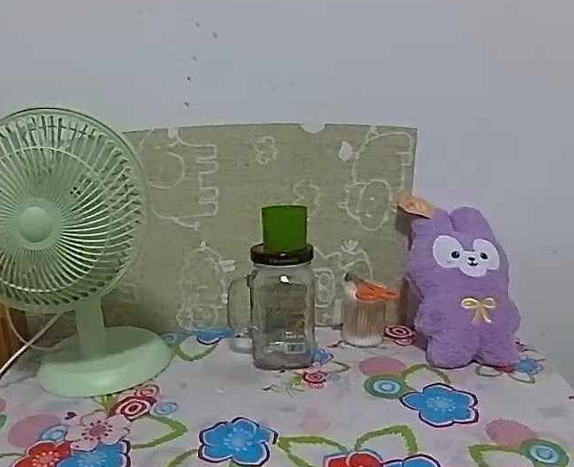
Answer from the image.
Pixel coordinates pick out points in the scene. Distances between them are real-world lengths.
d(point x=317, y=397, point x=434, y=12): 53.4 cm.
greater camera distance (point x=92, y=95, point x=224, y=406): Point x=92, y=95.
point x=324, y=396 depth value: 57.3 cm.
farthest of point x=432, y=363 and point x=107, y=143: Point x=432, y=363.
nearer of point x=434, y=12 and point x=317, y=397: Point x=317, y=397.
